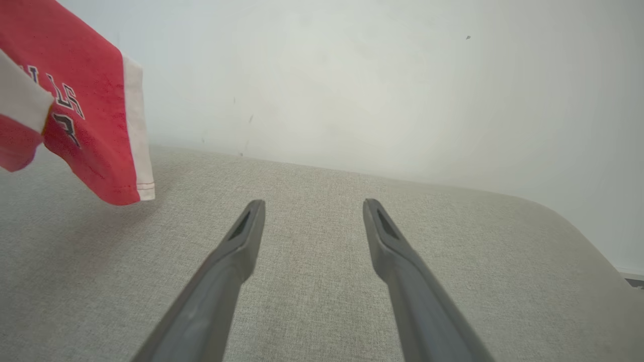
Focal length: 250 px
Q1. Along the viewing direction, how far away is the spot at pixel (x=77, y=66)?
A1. 18.1cm

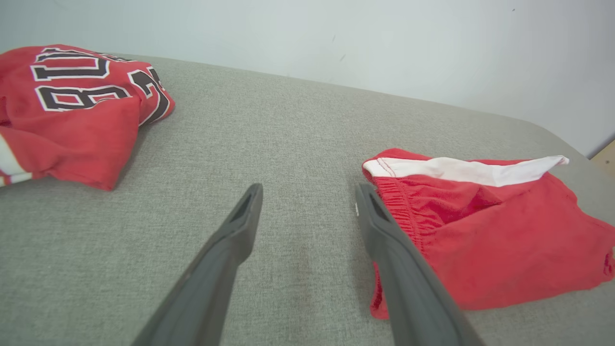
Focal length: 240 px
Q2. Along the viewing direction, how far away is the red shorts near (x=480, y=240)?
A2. 18.7cm

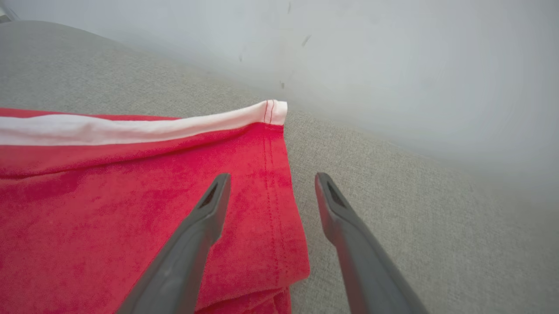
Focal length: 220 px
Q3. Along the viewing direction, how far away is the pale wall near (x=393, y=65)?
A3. 27.6cm

